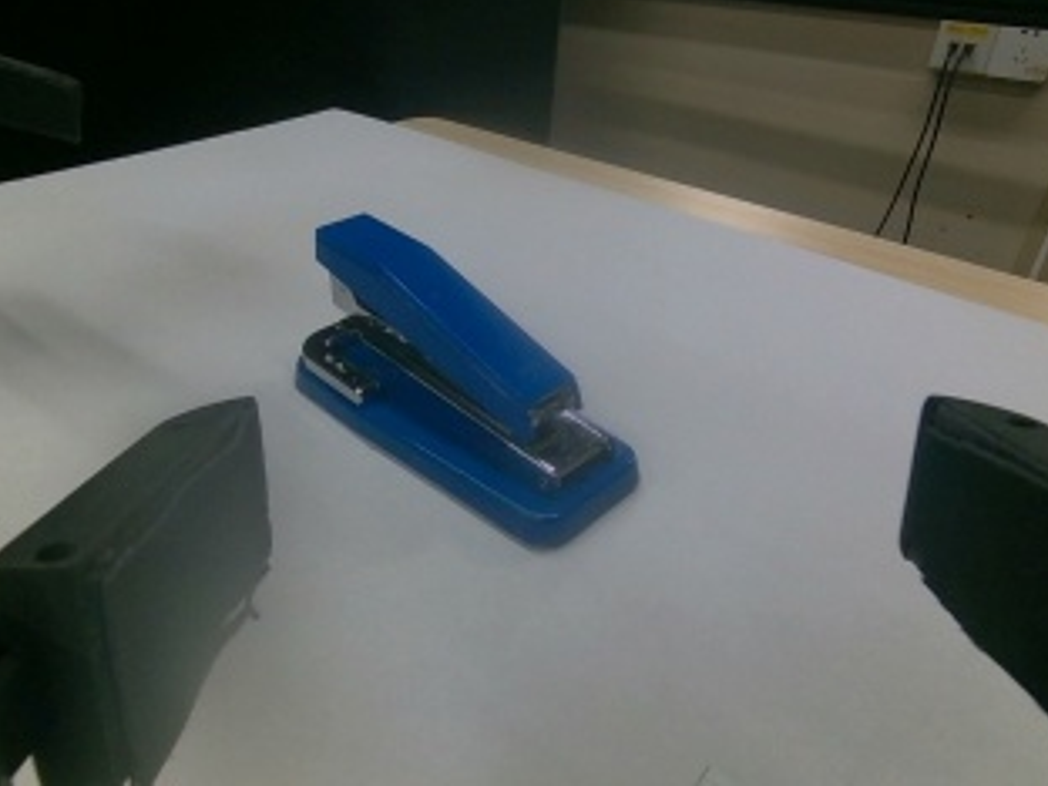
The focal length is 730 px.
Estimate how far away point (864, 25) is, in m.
1.262
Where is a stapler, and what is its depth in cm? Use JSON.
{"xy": [424, 371], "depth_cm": 24.5}
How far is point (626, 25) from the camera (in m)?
1.512
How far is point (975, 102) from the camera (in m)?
1.221
